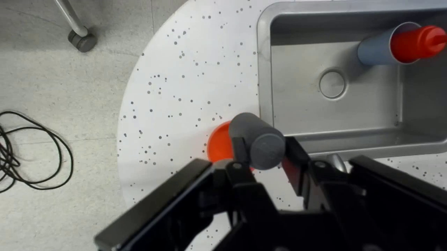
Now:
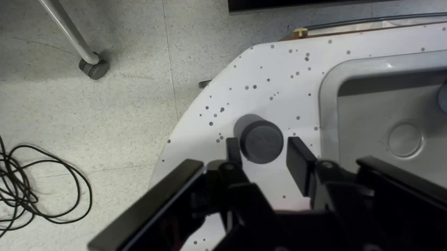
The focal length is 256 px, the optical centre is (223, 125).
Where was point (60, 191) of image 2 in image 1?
[42, 158]
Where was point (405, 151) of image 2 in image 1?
[333, 93]
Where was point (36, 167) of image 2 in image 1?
[20, 134]
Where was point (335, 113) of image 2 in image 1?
[268, 41]
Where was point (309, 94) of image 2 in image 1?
[250, 27]
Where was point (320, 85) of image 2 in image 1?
[257, 21]
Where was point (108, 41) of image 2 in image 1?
[97, 18]
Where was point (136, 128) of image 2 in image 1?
[119, 101]
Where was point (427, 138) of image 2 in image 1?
[350, 84]
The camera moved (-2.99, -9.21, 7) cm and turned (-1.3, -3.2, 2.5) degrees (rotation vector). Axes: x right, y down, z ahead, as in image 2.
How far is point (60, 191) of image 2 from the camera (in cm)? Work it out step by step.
Same point in image 1: (42, 158)
Lens distortion: small
With the camera's turn undone = (42, 158) rotated by (1.3, 3.2, -2.5) degrees = (65, 158)
Shift in y = 158 − 191 = -33 px
Pixels from centre = 158 − 125 = 33 px
Depth = (focal length × move down − pixels from centre × move ahead) / shift = (256 × (-9.21) − 33 × 7) / (-33) = (-2357.76 − 231) / (-33) = -2588.76 / (-33) = 78.4 cm
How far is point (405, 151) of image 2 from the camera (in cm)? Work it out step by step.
Same point in image 1: (333, 93)
Lens distortion: small
With the camera's turn undone = (333, 93) rotated by (1.3, 3.2, -2.5) degrees = (349, 81)
Shift in y = 81 − 151 = -70 px
Pixels from centre = 81 − 125 = -44 px
Depth = (focal length × move down − pixels from centre × move ahead) / shift = (256 × (-9.21) − (-44) × 7) / (-70) = (-2357.76 − (-308)) / (-70) = -2049.76 / (-70) = 29.3 cm
